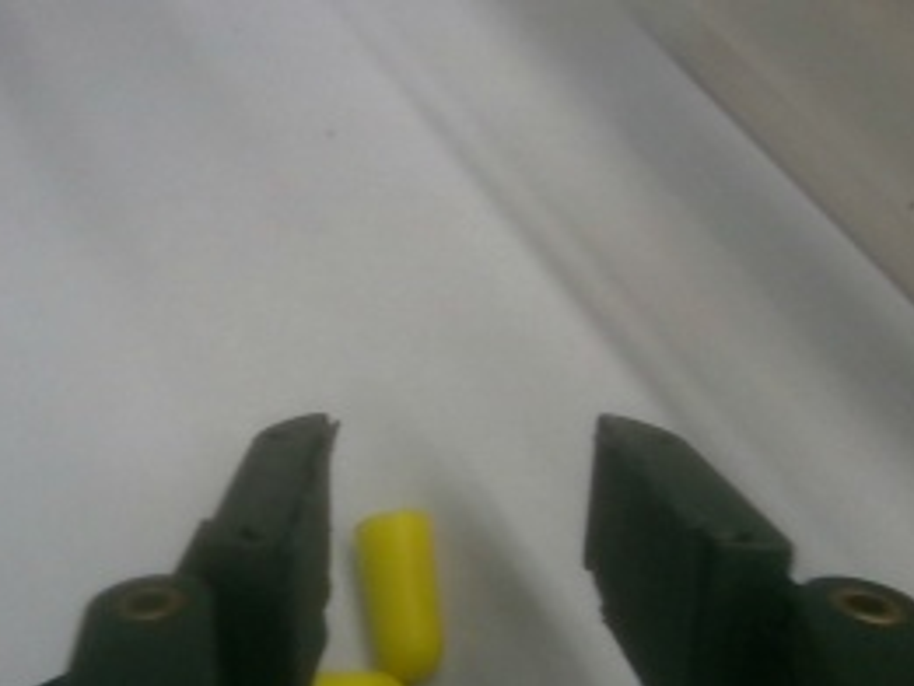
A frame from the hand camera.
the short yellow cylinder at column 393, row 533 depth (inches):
4.6
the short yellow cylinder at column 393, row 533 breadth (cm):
1.1
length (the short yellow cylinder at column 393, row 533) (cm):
2.5
